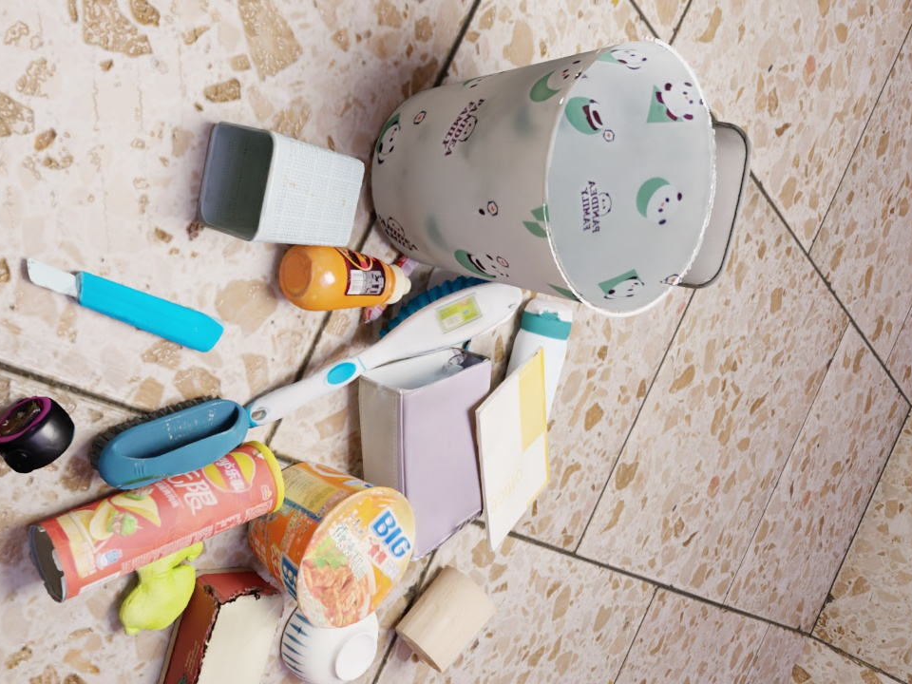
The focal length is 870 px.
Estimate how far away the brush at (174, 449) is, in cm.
76.1
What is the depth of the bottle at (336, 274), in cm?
84.8
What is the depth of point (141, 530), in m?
0.737
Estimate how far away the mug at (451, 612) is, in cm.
111.2
